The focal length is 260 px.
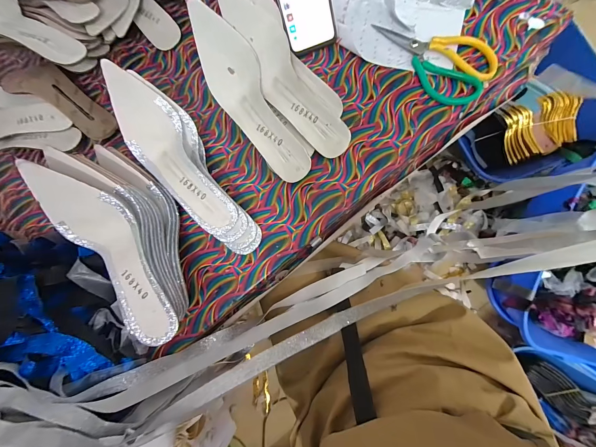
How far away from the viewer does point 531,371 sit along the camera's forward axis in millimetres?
822

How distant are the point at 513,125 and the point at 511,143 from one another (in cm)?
6.0

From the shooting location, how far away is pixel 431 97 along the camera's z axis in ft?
1.28

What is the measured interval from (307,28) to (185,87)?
224 mm

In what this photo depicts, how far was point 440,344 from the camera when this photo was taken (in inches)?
14.82

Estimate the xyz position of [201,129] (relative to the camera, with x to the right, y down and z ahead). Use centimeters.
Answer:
(-15.9, -15.5, 43.0)

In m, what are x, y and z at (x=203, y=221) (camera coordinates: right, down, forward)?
(-0.129, -0.002, 0.358)

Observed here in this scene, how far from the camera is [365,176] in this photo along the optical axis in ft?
1.27

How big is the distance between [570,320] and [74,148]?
52.27 inches

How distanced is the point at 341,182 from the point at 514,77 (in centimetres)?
35.8

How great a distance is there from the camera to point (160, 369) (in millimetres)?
377

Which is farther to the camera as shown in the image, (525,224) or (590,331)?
(590,331)

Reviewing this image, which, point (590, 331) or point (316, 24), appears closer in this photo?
point (316, 24)

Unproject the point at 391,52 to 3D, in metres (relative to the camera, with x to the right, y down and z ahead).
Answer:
(0.146, -0.269, 0.408)

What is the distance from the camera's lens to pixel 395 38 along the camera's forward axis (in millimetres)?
409

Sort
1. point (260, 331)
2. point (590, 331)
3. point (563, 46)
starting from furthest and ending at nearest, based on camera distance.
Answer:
1. point (563, 46)
2. point (590, 331)
3. point (260, 331)

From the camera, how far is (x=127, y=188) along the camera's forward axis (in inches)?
13.92

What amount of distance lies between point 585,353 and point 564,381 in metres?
0.11

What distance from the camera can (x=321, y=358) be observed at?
41.9cm

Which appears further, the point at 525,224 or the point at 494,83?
the point at 525,224

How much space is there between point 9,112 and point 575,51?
63.58 inches

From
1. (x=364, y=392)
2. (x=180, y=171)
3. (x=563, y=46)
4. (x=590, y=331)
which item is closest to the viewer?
(x=364, y=392)

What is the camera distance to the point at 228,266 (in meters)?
0.39
